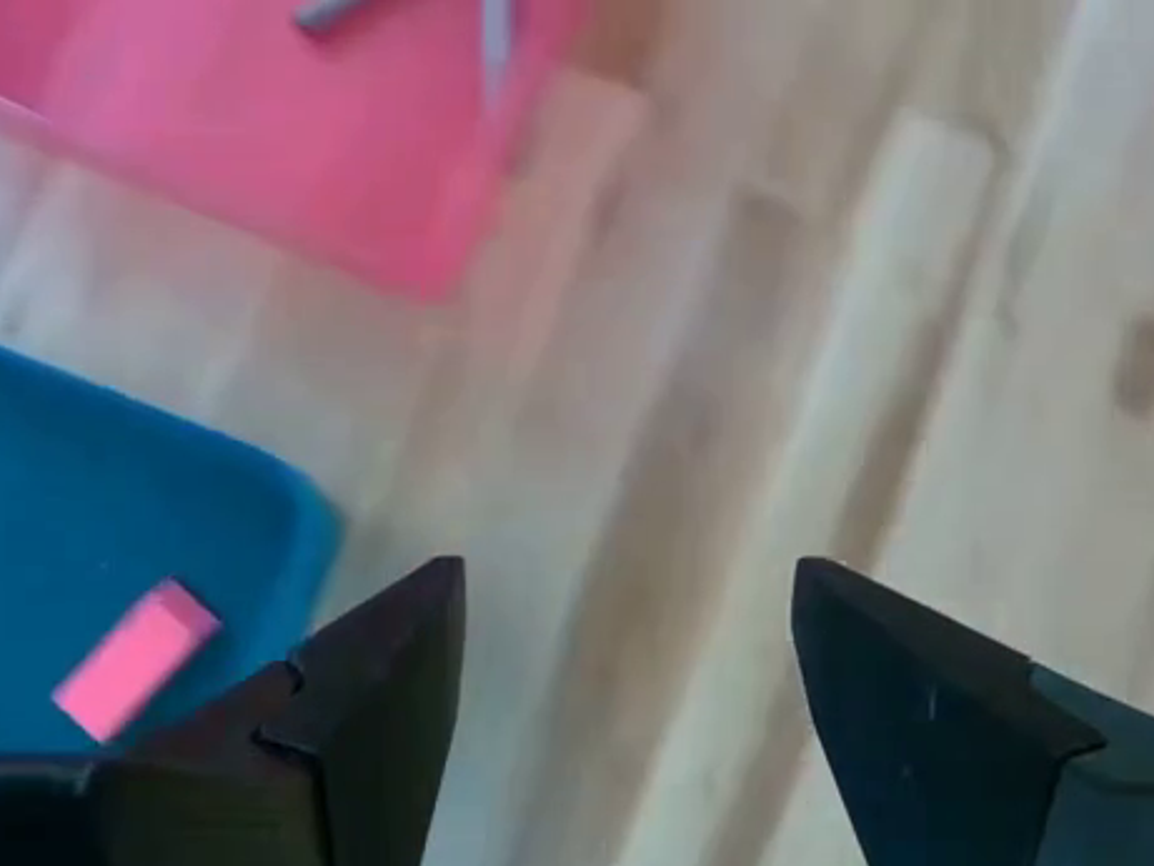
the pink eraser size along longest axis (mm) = 51
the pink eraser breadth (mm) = 24
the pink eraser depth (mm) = 254
